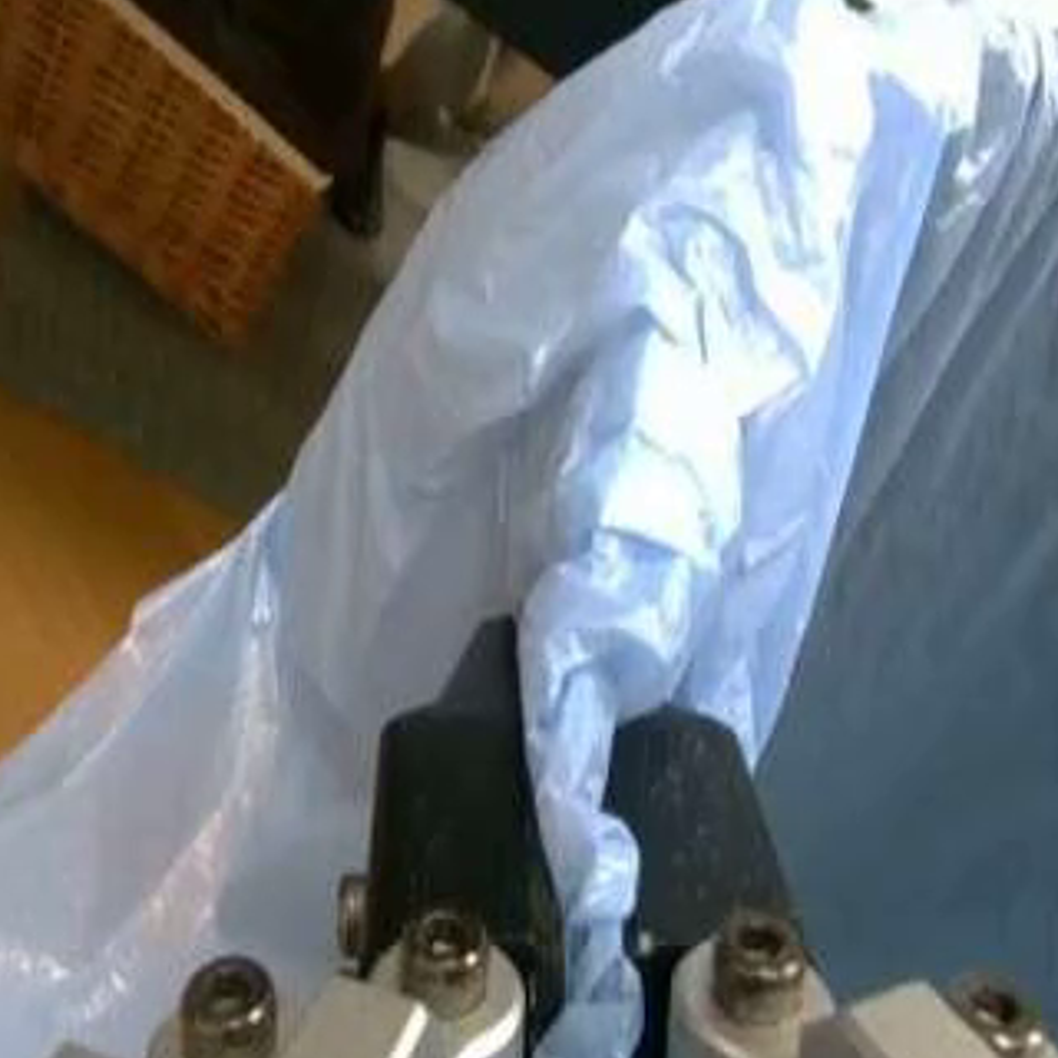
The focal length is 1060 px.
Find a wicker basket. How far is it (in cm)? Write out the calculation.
Pixel: (133, 137)
Opposite edges: (53, 198), (185, 50)
Apparent size = √((185 − 53)² + (198 − 50)²) = 198 px
Actual size ≈ 16.6 cm
Depth = focal length × actual size / apparent size = 1060 × 16.6 / 198 = 88.9 cm
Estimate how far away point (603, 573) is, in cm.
10.1
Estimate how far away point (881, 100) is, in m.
0.12
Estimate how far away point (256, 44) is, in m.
1.03
